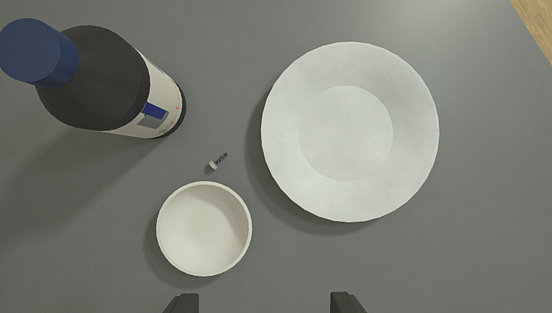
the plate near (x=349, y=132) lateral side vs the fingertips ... right
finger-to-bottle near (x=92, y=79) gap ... 0.151 m
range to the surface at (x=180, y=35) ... 0.287 m
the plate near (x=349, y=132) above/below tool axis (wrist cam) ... up: 0.091 m
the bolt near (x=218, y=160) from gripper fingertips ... 0.172 m
